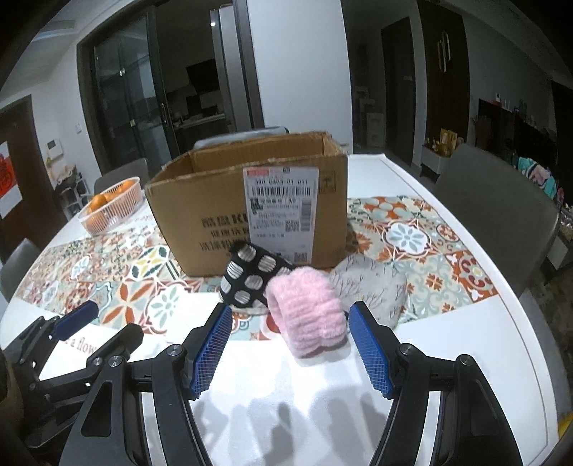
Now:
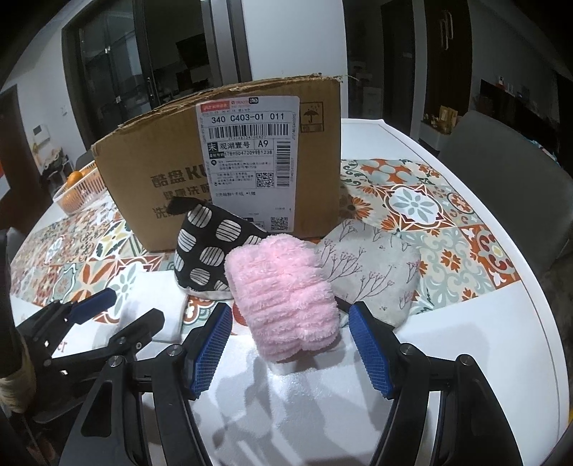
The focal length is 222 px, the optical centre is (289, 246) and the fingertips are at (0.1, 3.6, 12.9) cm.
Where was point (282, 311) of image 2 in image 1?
[310, 317]
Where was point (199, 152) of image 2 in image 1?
[243, 204]
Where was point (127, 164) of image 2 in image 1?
[180, 207]
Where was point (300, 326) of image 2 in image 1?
[320, 328]
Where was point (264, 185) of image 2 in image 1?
[291, 229]
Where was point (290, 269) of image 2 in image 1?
[314, 291]
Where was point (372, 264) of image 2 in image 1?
[370, 287]
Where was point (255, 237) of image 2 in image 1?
[285, 268]
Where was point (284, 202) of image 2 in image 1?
[305, 242]
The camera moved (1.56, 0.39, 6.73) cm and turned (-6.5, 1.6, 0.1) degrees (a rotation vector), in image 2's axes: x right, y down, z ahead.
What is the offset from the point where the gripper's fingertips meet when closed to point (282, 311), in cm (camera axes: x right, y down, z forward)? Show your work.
Same point in image 1: (310, 317)
Lens distortion: too large to triangulate
Depth ≈ 11.0 cm
Right of the camera = (x - centre x) × depth / focal length = (282 - 289) × 11.0 / 222 = -0.3 cm
Down from the camera = (y - centre y) × depth / focal length = (311 - 246) × 11.0 / 222 = 3.2 cm
Offset = (right, down, depth) - fingertips = (-0.3, 3.2, 11.0) - (0.1, 3.6, 12.9) = (-0.4, -0.4, -1.9) cm
Would closing now pinch that exact spot? yes
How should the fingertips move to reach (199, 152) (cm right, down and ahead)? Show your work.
Same point in image 1: (243, 204)
Lens distortion: too large to triangulate
Depth ≈ 15.0 cm
Right of the camera ≈ -7.0 cm
Down from the camera ≈ -7.3 cm
Offset = (right, down, depth) - fingertips = (-7.0, -7.3, 15.0) - (0.1, 3.6, 12.9) = (-7.1, -10.9, 2.1) cm
Would closing now pinch that exact spot? no
